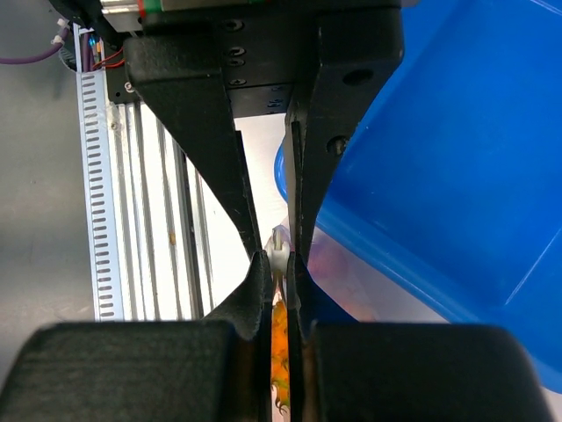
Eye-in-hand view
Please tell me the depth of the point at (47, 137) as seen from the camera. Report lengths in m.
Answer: 0.463
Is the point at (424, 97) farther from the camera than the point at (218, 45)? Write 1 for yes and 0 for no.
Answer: 1
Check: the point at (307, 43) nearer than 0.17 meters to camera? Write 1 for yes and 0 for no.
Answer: 1
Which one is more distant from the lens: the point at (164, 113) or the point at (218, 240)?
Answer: point at (218, 240)
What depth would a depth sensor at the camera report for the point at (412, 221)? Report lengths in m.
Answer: 0.392
